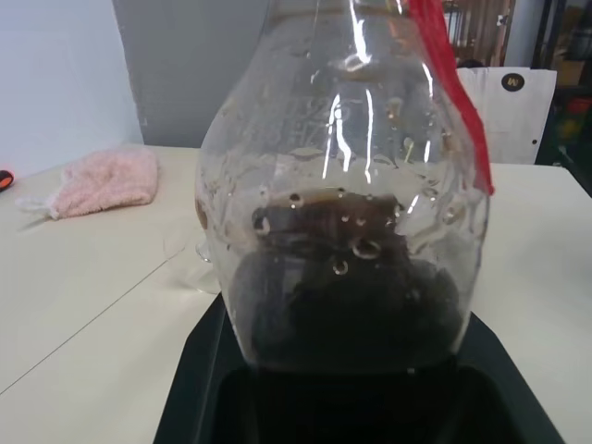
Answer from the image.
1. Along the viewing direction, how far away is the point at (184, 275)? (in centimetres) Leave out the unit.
30.8
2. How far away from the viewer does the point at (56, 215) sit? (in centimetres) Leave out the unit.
42.5
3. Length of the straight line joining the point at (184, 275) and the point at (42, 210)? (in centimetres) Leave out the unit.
25.2
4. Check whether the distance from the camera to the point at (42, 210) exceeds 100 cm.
no
